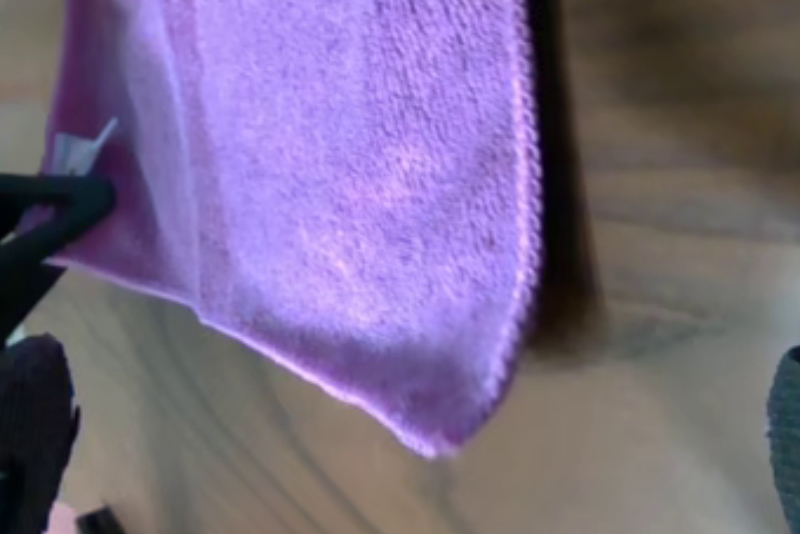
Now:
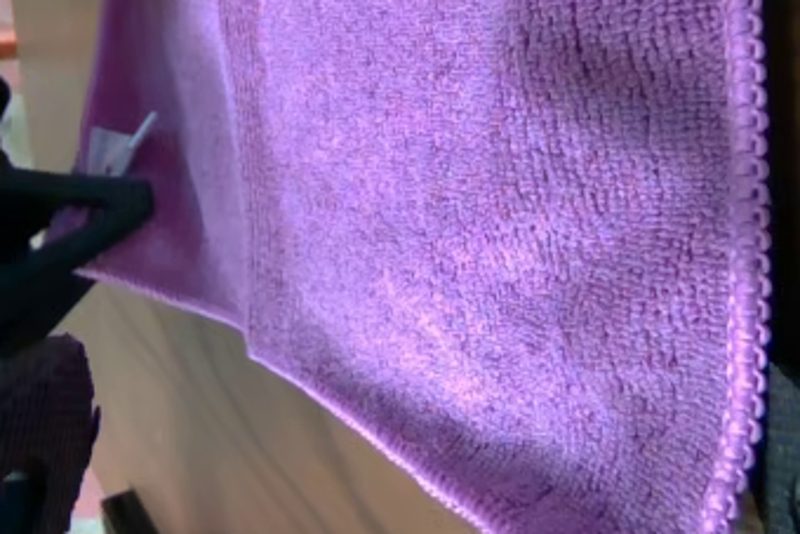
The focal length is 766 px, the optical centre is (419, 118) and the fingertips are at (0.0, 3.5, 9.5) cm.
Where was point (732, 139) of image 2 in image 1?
[511, 65]
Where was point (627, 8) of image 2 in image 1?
out of view
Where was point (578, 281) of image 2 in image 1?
[432, 198]
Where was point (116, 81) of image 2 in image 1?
[77, 91]
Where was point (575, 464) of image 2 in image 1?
[436, 349]
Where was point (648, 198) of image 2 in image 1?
[472, 122]
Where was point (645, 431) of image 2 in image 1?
[479, 307]
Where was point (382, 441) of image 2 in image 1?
[299, 366]
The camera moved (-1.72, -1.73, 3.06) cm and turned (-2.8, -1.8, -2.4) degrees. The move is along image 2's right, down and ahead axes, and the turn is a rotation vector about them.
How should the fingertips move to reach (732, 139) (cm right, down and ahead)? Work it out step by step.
Same point in image 1: (511, 65)
Lens distortion: small
Without the rotation = (511, 65) rotated by (2.8, 1.8, 2.4) degrees = (539, 31)
Shift in x = 539 - 732 = -193 px
Pixels from centre = 539 - 419 = 120 px
Depth = (focal length · move right - pixels from centre · move ahead) / shift = (766 · (-1.72) - 120 · 3.06) / (-193) = (-1317.52 - 367.2) / (-193) = -1684.72 / (-193) = 8.7 cm
Right of the camera = (x - centre x) · depth / focal length = (732 - 419) · 8.7 / 766 = 3.6 cm
Down from the camera = (y - centre y) · depth / focal length = (139 - 118) · 8.7 / 766 = 0.2 cm
Offset = (right, down, depth) - fingertips = (3.6, 0.2, 8.7) - (0.0, 3.5, 9.5) = (3.6, -3.3, -0.8) cm
Would the fingertips close on that exact spot? no
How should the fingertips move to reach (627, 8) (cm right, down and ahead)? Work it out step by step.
Same point in image 1: out of view, so can't triangulate
Depth by eye ≈ 9.9 cm
Right of the camera = (x - centre x) · depth / focal length = (627 - 419) · 9.9 / 766 = 2.7 cm
Down from the camera = (y - centre y) · depth / focal length = (8 - 118) · 9.9 / 766 = -1.4 cm
Offset = (right, down, depth) - fingertips = (2.7, -1.4, 9.9) - (0.0, 3.5, 9.5) = (2.7, -4.9, 0.4) cm
Would the fingertips close on that exact spot? no
